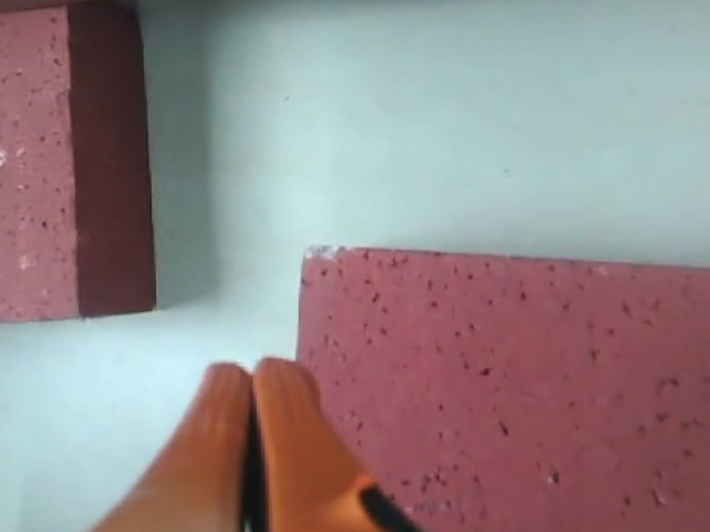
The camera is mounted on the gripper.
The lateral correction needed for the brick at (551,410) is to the right.
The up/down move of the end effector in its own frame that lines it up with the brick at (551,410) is 1.4 inches down.
